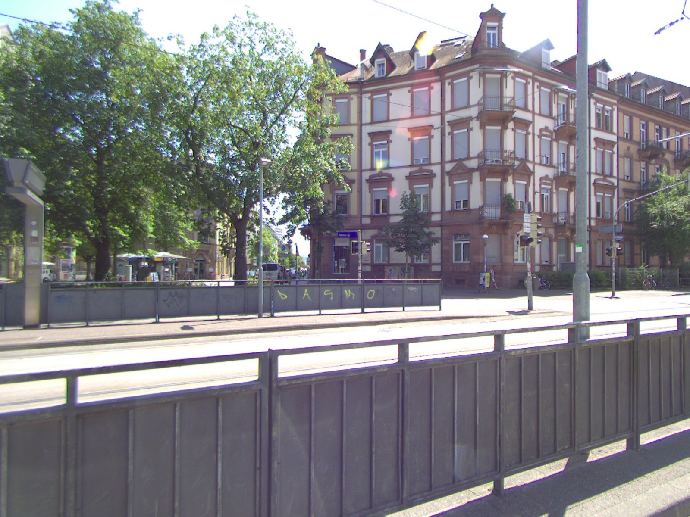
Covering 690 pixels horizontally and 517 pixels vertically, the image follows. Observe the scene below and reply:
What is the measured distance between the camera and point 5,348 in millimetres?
7748

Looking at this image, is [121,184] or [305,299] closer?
[305,299]

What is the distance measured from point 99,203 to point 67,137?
4.69m

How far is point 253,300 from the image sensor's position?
1169 cm

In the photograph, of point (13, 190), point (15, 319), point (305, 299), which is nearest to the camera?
point (13, 190)

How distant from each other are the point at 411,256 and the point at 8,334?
26.9 metres

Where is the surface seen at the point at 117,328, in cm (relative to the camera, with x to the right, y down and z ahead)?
(-474, 140, 919)

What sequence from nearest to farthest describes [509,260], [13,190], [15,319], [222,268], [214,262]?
[13,190]
[15,319]
[509,260]
[214,262]
[222,268]

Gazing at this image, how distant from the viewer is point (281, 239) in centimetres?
3689

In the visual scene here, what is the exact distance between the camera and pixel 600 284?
28322mm

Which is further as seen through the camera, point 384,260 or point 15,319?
point 384,260

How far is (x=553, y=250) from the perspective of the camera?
32.2m

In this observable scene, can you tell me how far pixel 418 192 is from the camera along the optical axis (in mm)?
32459

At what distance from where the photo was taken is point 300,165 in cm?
1665

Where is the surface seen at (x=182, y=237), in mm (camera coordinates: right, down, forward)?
(-19332, -2451, 51893)

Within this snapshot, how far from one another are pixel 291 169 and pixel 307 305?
8758mm

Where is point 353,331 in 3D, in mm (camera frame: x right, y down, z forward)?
(195, 1569, 9480)

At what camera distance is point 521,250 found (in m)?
30.7

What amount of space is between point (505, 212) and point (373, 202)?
11.3 m

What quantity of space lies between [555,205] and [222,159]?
25.2 metres

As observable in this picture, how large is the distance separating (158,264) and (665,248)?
47144mm

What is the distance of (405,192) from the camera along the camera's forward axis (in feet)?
108

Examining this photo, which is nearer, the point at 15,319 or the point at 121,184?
the point at 15,319
